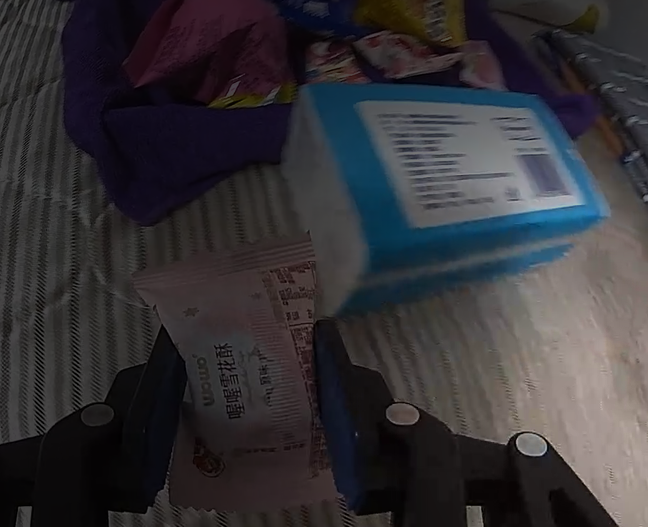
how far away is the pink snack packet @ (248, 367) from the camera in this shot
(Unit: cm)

10.7 cm

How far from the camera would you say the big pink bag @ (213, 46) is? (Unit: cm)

18.4 cm

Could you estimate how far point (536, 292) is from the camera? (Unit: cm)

23.7 cm

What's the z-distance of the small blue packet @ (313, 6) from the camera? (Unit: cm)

24.0 cm

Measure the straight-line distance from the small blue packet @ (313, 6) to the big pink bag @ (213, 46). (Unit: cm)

9.3 cm

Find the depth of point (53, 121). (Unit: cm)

20.2 cm

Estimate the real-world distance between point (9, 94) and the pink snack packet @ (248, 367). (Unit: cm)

23.3 cm

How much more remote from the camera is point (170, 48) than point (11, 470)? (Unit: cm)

12.1 cm

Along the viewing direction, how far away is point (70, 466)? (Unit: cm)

6.0 cm

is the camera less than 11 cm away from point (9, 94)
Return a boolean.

false

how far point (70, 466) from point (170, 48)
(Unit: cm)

18.7 cm

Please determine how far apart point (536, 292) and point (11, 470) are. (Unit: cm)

25.4 cm

